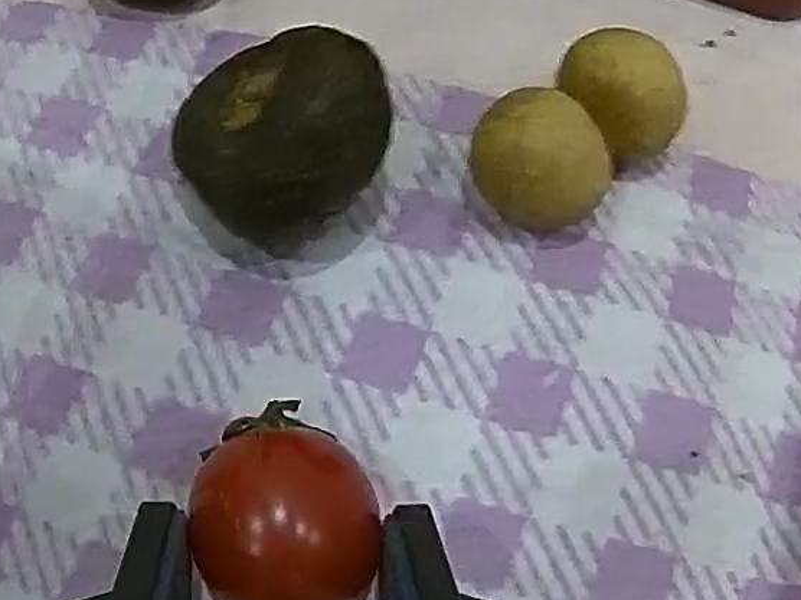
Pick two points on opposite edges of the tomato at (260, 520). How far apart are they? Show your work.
Real size ≈ 2.5 cm
Edge pixels: (189, 520), (379, 520)
Size in pixels = 379 − 189 = 190 px
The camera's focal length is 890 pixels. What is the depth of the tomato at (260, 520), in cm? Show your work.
Distance = focal length × real size ÷ size in pixels = 890 × 2.5 ÷ 190 = 11.7 cm
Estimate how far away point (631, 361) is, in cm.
14.1
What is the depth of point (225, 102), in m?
0.147
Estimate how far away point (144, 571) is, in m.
0.101
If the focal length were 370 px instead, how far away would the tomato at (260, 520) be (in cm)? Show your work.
Distance = focal length × real size ÷ size in pixels = 370 × 2.5 ÷ 190 = 4.9 cm
